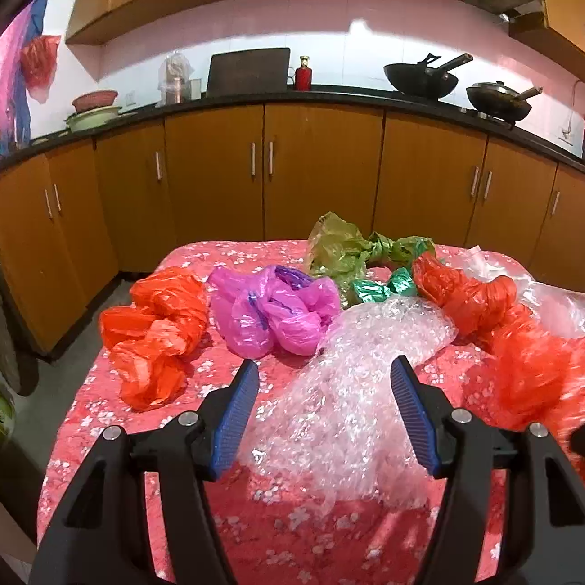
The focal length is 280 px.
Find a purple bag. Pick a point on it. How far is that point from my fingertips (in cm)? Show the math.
Where the fingertips would meet: pixel (325, 364), depth: about 13.1 cm
Purple bag: pixel (280, 305), depth: about 19.5 cm
Ahead = object depth - fingertip depth = 19.5 - 13.1 = 6.4 cm
Right of the fingertips: about -3.2 cm
Down from the fingertips: about -2.5 cm
Distance = sqrt(ahead^2 + right^2 + down^2) = sqrt(6.4^2 + (-3.2)^2 + (-2.5)^2) = 7.6 cm
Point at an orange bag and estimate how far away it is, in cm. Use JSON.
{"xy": [147, 338], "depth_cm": 16.7}
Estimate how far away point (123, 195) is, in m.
0.86
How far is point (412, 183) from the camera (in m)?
0.86
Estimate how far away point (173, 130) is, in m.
0.74
